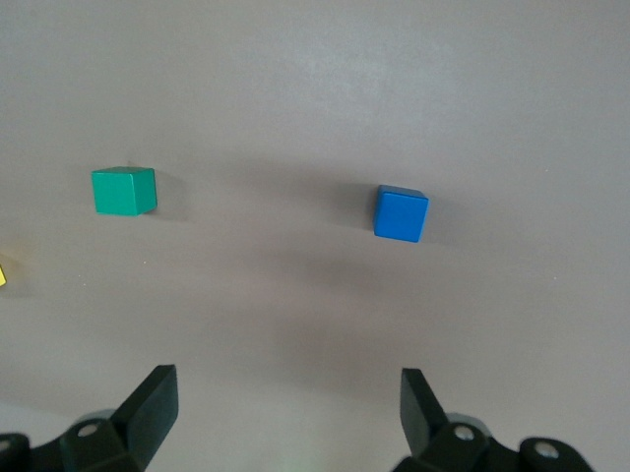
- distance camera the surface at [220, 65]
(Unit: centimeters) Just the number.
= 41.9
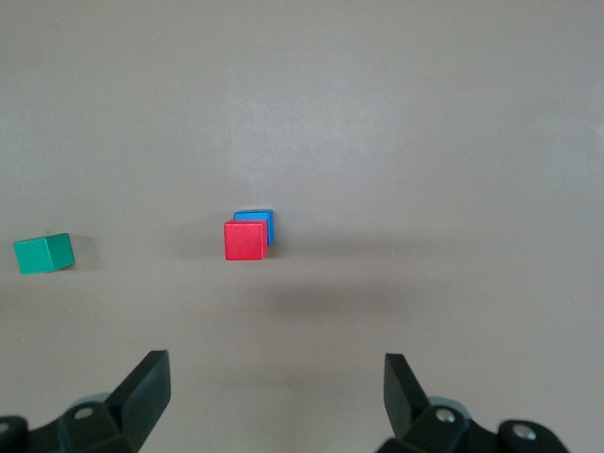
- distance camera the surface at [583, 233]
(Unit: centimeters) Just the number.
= 55.2
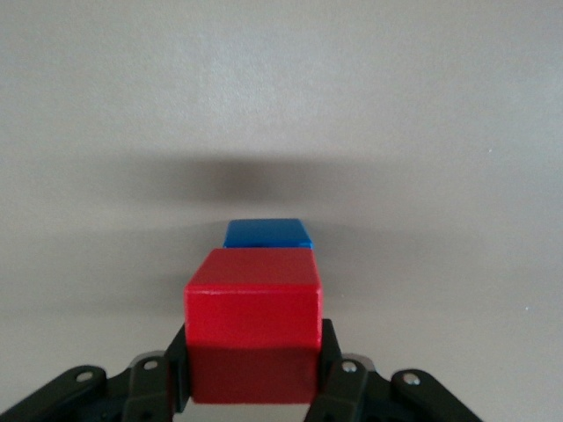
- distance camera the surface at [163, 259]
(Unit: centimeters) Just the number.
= 22.9
